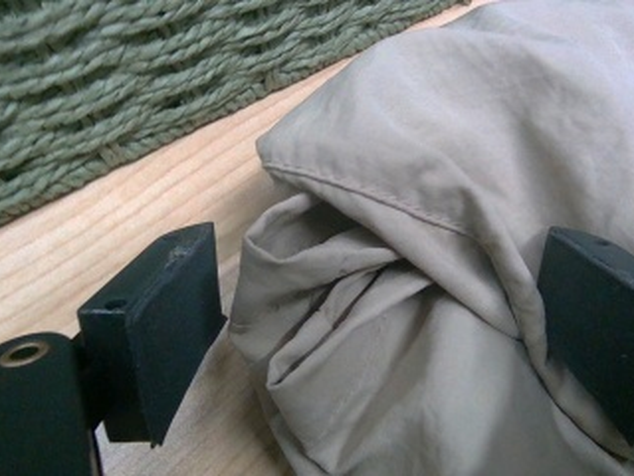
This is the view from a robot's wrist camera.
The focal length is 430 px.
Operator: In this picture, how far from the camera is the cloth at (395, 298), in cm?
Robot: Looks like 7.8 cm.
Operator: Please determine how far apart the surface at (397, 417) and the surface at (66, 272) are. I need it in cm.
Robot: About 9.3 cm apart.
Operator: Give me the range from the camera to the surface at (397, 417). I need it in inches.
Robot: Roughly 2.9 in.
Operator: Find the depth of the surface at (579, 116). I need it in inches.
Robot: Roughly 3.2 in from the viewpoint.
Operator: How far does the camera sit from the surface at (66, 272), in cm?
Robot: The camera is 11.6 cm from the surface at (66, 272).
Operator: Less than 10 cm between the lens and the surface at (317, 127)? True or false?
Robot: true
